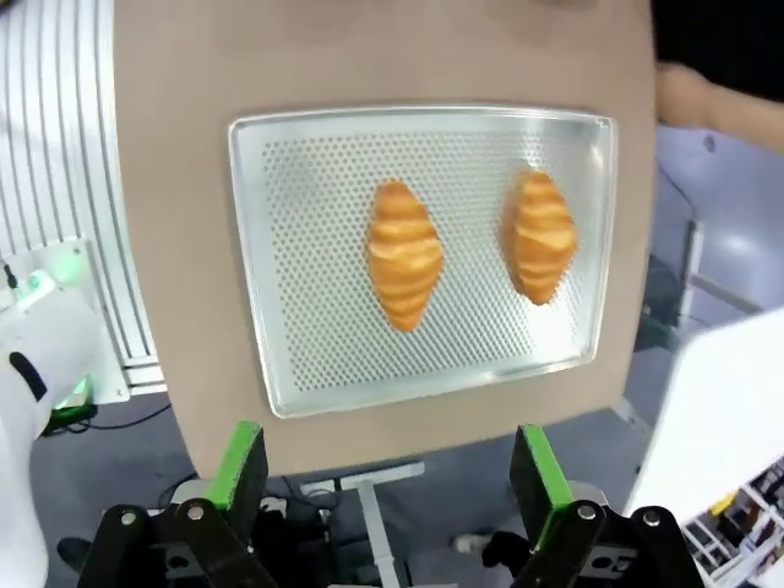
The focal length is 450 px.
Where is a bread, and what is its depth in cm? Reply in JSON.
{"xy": [404, 248], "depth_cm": 39.5}
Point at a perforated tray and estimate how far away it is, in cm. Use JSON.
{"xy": [309, 170], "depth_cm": 39.2}
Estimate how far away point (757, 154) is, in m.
1.61
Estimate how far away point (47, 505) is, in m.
1.44
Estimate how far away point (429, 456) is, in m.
1.71
